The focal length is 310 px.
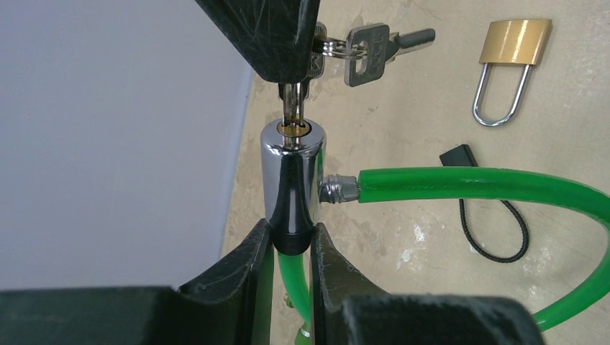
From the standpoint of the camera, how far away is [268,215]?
11.4 centimetres

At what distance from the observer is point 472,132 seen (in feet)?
1.20

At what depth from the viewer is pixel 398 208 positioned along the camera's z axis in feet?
1.42

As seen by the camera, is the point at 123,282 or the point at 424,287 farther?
the point at 123,282

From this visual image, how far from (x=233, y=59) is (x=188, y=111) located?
6.10 inches

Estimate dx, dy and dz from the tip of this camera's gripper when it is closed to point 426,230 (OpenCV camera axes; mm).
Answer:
(160, 47, 253)

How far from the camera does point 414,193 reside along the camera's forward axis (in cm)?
11.0

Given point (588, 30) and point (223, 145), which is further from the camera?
point (223, 145)

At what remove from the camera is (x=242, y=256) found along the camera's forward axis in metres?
0.10

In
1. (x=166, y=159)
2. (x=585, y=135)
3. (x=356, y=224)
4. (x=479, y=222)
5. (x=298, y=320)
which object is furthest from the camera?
(x=166, y=159)

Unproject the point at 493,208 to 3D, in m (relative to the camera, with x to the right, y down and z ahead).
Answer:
(0.208, 0.038, 0.349)

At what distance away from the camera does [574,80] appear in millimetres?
304

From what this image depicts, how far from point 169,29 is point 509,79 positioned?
0.57m

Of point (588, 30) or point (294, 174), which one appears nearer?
point (294, 174)

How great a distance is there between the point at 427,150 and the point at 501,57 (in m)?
0.13

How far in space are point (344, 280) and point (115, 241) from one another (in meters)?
0.68

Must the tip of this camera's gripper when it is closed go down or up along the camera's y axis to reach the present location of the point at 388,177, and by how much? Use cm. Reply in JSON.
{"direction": "up", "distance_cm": 2.3}

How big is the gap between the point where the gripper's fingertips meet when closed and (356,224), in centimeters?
34.4

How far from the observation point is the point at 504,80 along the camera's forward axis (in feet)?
1.13

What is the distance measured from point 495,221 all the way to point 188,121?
1.918 feet

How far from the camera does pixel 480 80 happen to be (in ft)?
1.17

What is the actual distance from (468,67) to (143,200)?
626mm

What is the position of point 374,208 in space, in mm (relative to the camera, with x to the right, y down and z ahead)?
(95, 49, 457)

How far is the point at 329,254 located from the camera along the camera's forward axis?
0.10 meters

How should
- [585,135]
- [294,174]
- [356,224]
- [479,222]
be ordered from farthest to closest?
[356,224] → [479,222] → [585,135] → [294,174]

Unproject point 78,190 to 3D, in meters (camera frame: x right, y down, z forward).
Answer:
(-0.418, 0.027, 0.553)

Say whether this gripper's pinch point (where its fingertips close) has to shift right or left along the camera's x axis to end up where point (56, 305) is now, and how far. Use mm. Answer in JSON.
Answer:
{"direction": "left", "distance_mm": 18}
